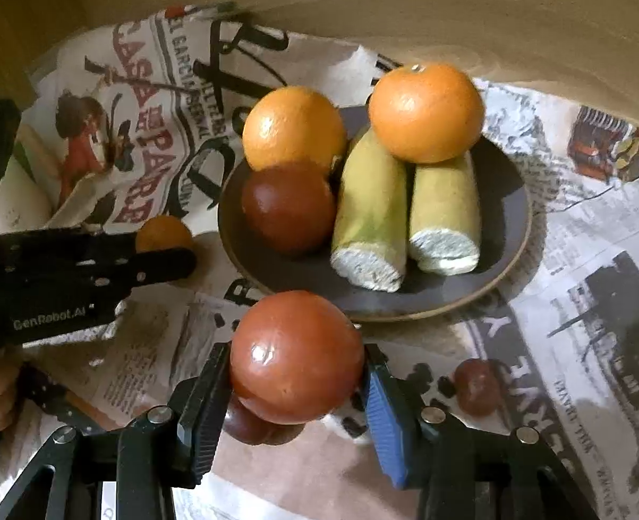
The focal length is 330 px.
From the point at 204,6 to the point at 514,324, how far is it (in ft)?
1.31

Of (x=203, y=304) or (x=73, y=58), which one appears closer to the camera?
(x=203, y=304)

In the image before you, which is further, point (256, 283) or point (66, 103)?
point (66, 103)

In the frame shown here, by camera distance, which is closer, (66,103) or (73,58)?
(73,58)

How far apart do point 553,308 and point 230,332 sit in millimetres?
174

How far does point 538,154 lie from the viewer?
0.23 m

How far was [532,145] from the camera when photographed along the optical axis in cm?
23.4

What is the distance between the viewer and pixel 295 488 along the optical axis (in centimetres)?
10.9

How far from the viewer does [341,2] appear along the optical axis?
242mm

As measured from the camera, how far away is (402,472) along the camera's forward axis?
0.06 metres

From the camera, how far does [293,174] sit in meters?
0.16

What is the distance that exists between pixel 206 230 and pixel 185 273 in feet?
0.16

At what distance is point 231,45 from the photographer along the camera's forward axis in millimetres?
224

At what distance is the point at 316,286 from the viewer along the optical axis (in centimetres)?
16.1

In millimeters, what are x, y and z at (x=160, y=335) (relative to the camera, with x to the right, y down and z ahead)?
(-91, 43, 170)

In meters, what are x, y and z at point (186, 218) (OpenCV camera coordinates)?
(-0.098, -0.031, 0.229)

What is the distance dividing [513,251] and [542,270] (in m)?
0.03

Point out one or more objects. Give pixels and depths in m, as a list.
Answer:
- white cup [28,181]: 0.275 m
- plate [503,240]: 0.153 m
- dark red tomato [288,207]: 0.154 m
